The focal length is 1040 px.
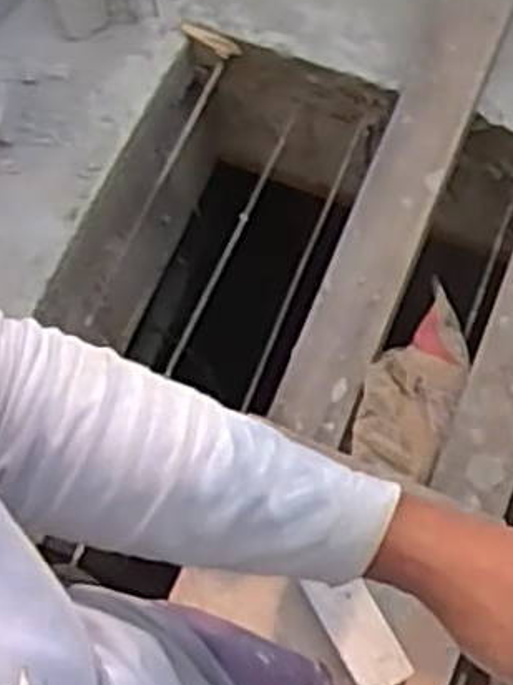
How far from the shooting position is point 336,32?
1.764 m

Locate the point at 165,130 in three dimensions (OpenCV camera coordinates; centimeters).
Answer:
(-15.9, -37.2, 183.9)

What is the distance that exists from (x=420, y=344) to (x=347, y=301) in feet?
0.489

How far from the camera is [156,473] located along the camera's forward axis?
1.496 ft

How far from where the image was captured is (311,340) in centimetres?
155.5

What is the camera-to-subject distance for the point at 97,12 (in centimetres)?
174.9

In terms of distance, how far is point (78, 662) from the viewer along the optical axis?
33.8cm

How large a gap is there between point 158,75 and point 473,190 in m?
0.610

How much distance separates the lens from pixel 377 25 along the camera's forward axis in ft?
5.678

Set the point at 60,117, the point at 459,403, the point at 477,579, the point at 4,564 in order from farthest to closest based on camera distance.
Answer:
the point at 60,117 → the point at 459,403 → the point at 477,579 → the point at 4,564

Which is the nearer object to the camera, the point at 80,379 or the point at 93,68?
the point at 80,379

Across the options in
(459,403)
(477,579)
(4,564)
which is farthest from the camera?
(459,403)

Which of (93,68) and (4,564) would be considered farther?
(93,68)

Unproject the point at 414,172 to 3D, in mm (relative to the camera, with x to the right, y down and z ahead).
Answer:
(245, -264, 1603)

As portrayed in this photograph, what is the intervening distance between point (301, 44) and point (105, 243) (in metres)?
0.473

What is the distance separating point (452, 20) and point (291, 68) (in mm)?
287

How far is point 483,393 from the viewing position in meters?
1.442

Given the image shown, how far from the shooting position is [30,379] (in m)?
0.453

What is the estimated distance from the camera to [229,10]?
175.4 cm

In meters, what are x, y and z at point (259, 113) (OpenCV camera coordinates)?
(0.007, -0.418, 1.906)

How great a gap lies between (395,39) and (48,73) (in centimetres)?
56.8

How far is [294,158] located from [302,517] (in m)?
1.748
